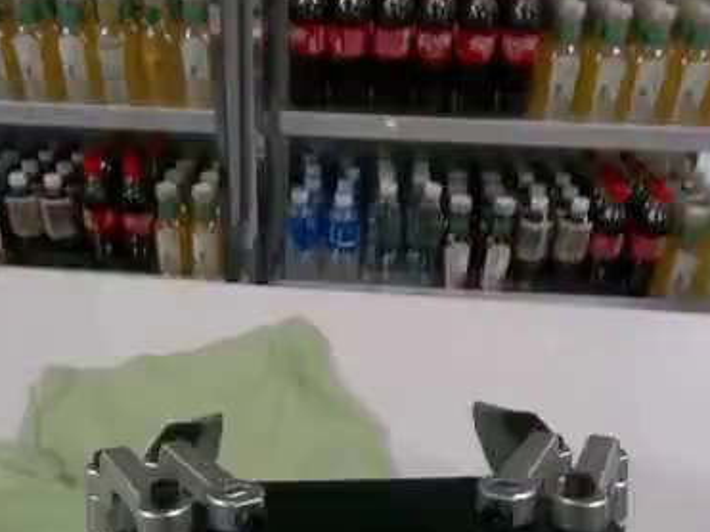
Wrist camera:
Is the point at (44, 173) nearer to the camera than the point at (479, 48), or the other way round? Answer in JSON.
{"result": "point at (479, 48)"}
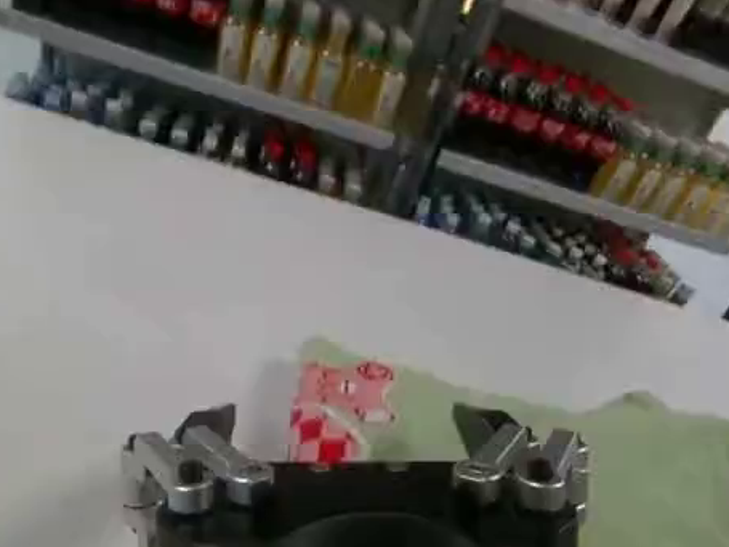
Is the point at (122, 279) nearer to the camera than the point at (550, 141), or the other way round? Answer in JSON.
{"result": "point at (122, 279)"}
